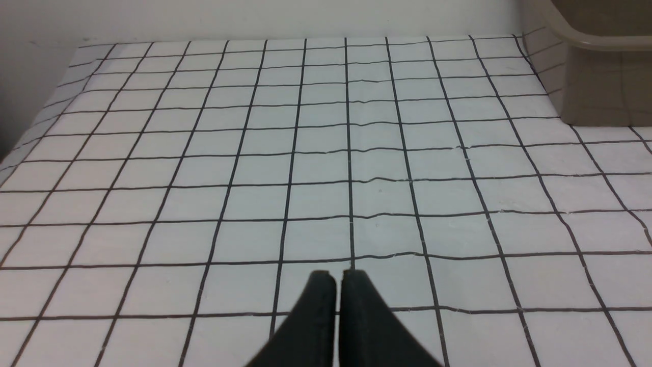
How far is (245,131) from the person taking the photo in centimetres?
42.8

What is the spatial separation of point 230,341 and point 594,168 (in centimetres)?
30.1

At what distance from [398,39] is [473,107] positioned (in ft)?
0.540

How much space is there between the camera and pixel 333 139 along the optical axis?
41.2 centimetres

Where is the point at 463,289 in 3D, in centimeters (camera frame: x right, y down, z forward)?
(8.4, 6.2, 28.6)

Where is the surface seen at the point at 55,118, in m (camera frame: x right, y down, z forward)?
(-0.271, -0.071, 0.460)

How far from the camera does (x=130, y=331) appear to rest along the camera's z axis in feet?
0.904

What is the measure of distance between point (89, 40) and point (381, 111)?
40.3 centimetres

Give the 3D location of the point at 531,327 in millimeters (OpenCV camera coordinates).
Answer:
(117, 79, 265)

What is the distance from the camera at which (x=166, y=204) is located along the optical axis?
35.8cm

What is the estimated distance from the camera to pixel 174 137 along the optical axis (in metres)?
0.426

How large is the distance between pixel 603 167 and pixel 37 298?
16.45 inches

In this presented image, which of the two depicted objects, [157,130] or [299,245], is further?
[157,130]

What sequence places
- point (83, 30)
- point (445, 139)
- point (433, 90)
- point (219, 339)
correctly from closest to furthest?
point (219, 339)
point (445, 139)
point (433, 90)
point (83, 30)

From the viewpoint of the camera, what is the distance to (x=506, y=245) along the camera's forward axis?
310mm

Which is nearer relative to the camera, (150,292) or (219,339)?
(219,339)

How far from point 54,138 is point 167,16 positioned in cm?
21.9

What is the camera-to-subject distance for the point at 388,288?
28.9 centimetres

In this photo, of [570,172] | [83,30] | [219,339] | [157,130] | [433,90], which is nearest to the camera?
[219,339]

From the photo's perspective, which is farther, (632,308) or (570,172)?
(570,172)

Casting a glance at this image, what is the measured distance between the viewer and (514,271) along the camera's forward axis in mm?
294

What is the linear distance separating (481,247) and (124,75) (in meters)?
0.429

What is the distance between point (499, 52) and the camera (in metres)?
0.517
